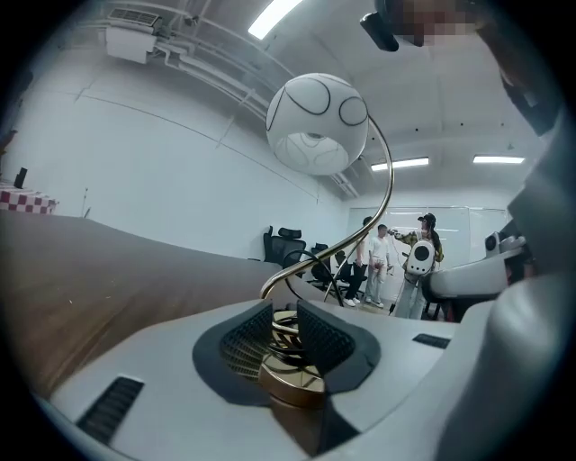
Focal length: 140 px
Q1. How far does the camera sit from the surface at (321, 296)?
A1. 0.357 m

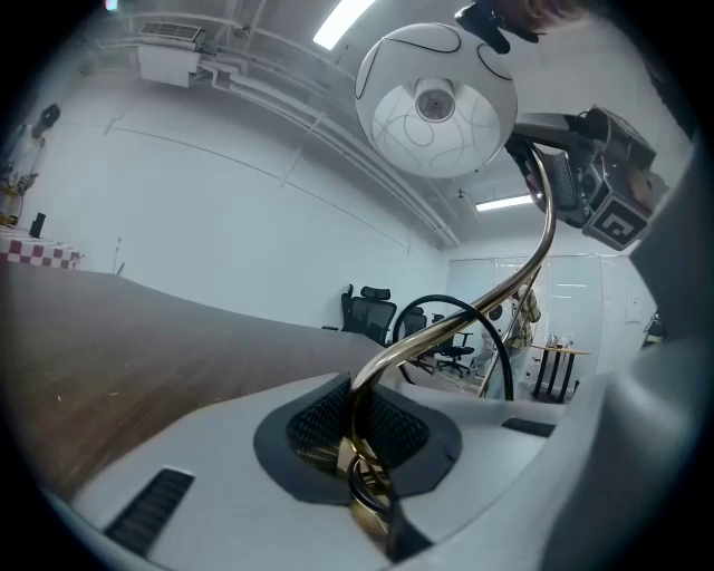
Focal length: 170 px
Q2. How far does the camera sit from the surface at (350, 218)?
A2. 2.212 m

